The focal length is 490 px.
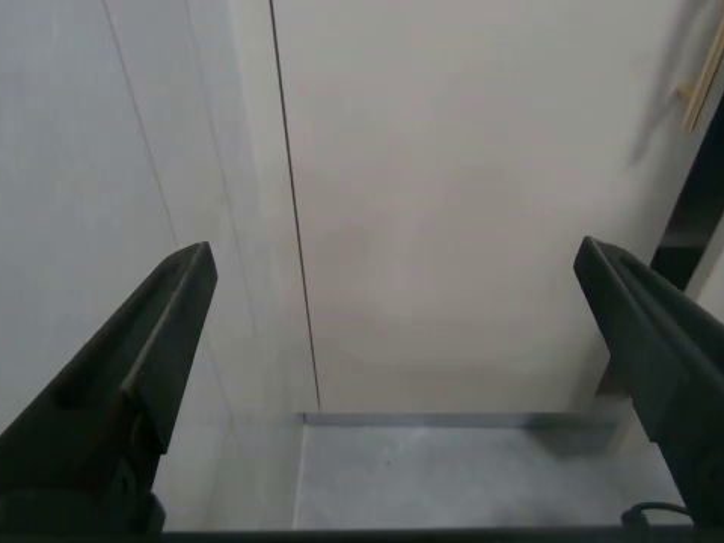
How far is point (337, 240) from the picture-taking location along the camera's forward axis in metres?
0.526

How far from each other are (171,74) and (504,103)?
288 mm

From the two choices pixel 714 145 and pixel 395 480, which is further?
pixel 395 480

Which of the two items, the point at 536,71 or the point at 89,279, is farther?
the point at 536,71

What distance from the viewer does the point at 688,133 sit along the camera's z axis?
43.4 centimetres

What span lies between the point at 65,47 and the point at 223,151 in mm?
187

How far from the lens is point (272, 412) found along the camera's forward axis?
0.561m

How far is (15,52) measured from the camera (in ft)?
0.525

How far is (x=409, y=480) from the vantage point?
741mm

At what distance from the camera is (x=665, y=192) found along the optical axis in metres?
0.502

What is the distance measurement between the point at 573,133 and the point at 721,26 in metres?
0.130

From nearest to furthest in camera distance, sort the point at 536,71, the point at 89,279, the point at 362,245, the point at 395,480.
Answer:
the point at 89,279, the point at 536,71, the point at 362,245, the point at 395,480

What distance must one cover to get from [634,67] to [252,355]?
429 millimetres

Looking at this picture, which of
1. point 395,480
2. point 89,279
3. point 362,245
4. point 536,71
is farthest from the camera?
point 395,480

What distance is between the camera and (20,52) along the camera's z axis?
0.162 meters

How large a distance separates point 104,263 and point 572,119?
40.9cm

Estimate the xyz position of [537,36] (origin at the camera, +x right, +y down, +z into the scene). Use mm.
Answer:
(145, -193, 404)

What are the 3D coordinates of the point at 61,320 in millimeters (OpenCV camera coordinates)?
(-116, 19, 188)

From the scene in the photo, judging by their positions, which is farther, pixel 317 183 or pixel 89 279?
pixel 317 183

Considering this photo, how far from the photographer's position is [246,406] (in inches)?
17.82

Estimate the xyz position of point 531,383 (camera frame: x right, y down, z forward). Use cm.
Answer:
(23.8, 15.8, 68.5)

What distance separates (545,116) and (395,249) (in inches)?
7.73

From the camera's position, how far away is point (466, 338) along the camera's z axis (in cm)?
62.6
